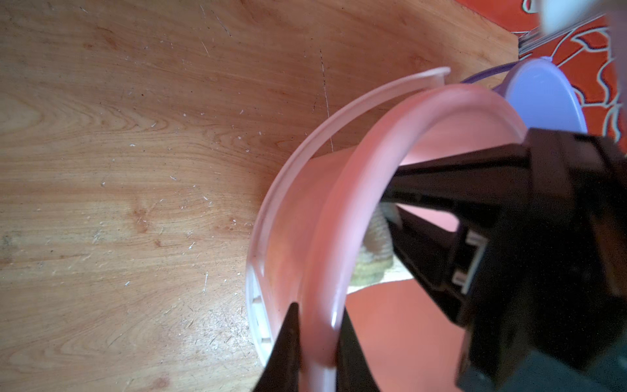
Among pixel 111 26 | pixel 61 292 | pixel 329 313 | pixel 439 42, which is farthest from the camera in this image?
pixel 439 42

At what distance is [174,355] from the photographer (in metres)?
0.25

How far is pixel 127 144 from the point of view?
235mm

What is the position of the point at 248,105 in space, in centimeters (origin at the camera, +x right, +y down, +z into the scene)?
(-8.9, -10.4, 28.8)

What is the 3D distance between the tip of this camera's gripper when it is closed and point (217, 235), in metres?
0.21

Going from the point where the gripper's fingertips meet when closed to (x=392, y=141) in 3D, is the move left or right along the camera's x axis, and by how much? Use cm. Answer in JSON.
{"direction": "right", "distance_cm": 2.6}

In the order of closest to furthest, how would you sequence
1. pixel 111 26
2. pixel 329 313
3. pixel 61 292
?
pixel 329 313 → pixel 61 292 → pixel 111 26

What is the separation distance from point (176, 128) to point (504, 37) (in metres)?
0.76

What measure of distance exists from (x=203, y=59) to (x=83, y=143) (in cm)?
15.2

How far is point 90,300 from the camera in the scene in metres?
0.22

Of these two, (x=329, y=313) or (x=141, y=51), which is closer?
(x=329, y=313)

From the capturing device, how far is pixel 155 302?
24.1cm

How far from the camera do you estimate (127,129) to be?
0.23 meters

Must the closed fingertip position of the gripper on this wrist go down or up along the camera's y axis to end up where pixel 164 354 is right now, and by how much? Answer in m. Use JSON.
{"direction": "down", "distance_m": 0.121}

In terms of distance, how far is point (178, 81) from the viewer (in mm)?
256

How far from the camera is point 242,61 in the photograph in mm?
287

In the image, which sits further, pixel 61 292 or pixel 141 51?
pixel 141 51

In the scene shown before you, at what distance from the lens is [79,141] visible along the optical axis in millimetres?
219

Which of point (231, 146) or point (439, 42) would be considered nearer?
point (231, 146)

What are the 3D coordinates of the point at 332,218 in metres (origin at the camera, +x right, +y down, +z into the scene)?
(0.005, 0.008, 0.070)

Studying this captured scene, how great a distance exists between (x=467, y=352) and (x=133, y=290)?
0.30 metres

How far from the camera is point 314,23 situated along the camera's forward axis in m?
0.33

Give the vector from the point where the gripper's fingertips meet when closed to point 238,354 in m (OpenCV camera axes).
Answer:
(-0.098, 0.142, 0.178)

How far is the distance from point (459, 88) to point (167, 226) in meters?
0.29

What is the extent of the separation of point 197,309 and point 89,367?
0.10 meters

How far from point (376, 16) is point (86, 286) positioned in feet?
1.72

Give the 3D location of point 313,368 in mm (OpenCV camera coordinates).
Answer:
(-1, 50, 66)
